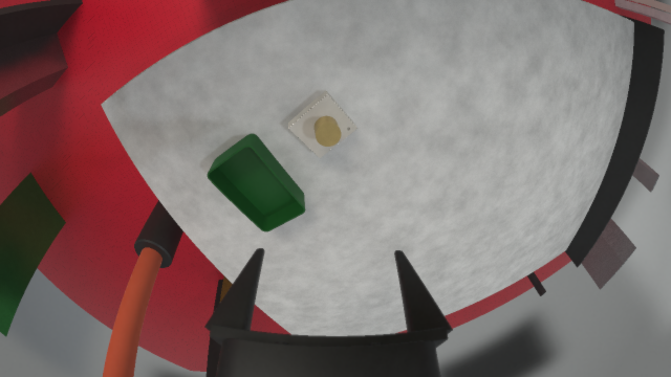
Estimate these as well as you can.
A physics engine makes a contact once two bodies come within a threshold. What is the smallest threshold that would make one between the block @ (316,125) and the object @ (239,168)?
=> 4.5 cm
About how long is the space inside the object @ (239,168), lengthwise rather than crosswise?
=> 12.7 cm
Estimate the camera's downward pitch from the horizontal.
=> 53 degrees
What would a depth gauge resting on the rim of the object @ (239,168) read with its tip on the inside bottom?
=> 3.3 cm
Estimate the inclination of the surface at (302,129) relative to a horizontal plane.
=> 0 degrees
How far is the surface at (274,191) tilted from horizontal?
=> 0 degrees
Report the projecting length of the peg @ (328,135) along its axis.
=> 2.5 cm
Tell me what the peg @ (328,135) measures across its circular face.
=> 3.0 cm
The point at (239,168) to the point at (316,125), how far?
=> 13.2 cm
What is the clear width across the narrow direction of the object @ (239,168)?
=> 7.6 cm
